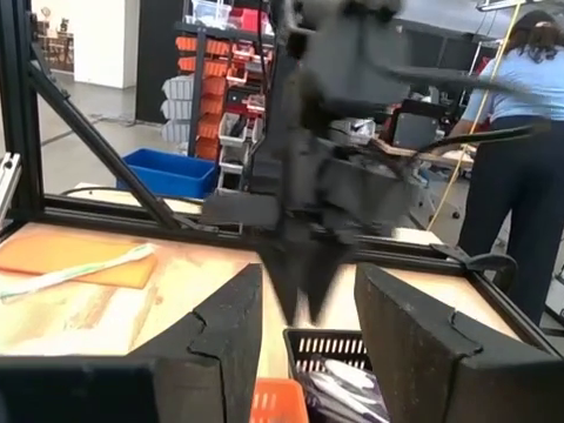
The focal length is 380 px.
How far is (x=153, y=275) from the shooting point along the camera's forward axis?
0.504 m

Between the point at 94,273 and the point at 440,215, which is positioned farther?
the point at 440,215

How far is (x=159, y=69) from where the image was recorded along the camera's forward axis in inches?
141.72

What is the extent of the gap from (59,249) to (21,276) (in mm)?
69

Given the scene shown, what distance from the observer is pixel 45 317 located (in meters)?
0.396

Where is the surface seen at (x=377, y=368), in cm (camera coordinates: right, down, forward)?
(2.2, 3.7, 8.9)

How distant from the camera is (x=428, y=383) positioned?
0.067 m

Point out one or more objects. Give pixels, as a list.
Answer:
- person (528, 141)

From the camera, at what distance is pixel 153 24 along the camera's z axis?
137.22 inches

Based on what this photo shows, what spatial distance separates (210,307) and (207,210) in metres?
0.198

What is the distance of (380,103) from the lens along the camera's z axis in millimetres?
231

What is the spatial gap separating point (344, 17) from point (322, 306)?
8.60 inches

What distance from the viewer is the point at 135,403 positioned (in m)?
0.035

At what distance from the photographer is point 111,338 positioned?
1.266 feet

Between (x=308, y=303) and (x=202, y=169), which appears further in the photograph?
(x=202, y=169)

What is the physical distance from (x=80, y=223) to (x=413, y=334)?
1.987 ft

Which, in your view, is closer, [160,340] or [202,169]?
[160,340]

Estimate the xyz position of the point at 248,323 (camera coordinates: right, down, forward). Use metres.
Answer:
(-0.007, 0.023, 0.076)
